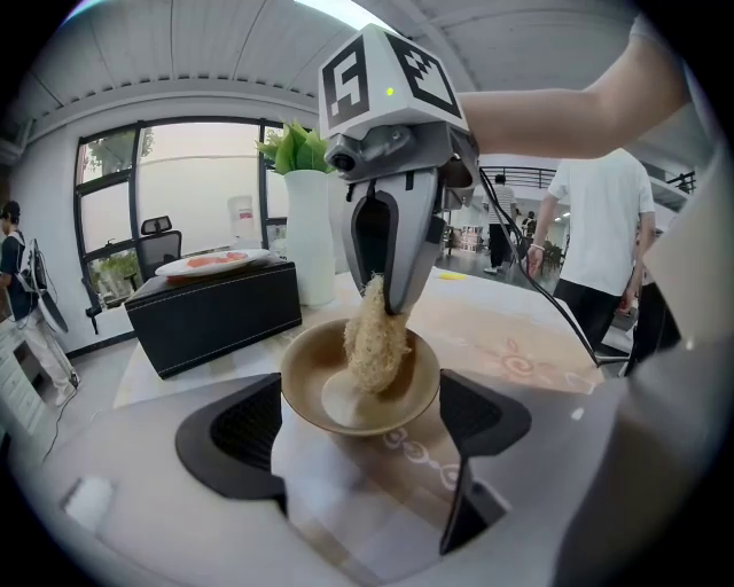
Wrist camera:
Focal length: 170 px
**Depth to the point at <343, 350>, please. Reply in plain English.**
About 16.8 centimetres from the camera.

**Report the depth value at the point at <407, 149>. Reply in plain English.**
Roughly 10.1 centimetres.

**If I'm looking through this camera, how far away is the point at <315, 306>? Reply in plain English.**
Maybe 31.1 centimetres.

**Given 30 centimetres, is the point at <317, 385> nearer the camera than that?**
yes

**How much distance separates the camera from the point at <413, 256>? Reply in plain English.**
About 11.7 centimetres.

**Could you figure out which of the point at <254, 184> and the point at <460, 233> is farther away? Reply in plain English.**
The point at <460, 233> is the more distant one.

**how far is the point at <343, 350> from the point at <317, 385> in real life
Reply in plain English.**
Roughly 4.3 centimetres in a straight line.

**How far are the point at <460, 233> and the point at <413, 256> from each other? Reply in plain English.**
Just about 649.3 centimetres.

